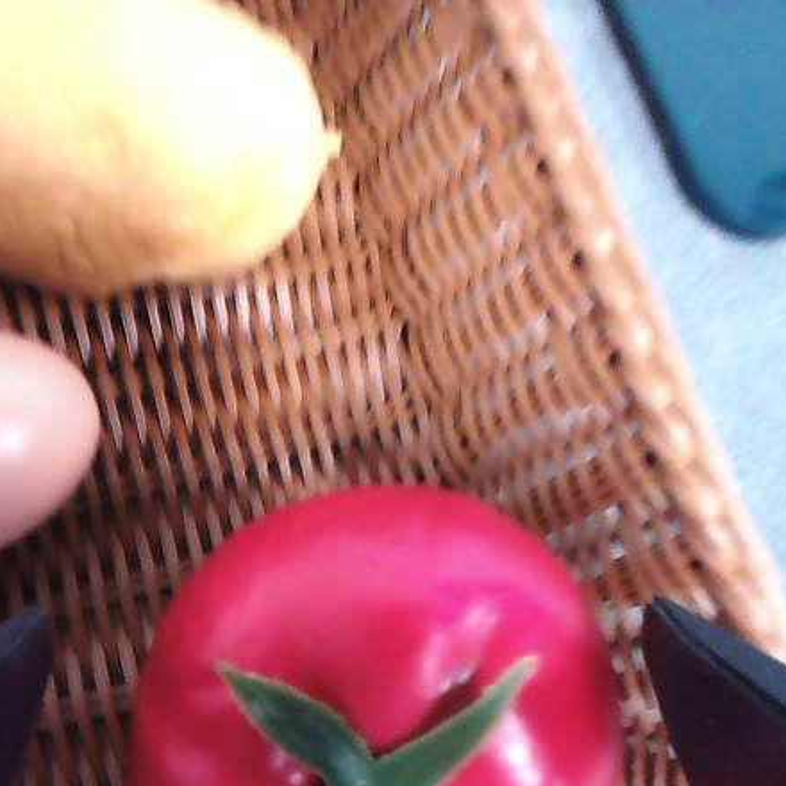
In end-effector coordinates, the vertical delta from the gripper's pointing axis to the matte yellow-orange fruit located at (72, 134) is 69 millimeters up.
Measured at the fingertips, my distance to the tomato located at (383, 670) is 13 millimeters.
The gripper's remaining advance to be level with the matte yellow-orange fruit located at (72, 134) is 47 millimeters.
With the gripper as reference, the matte yellow-orange fruit located at (72, 134) sits to the left.
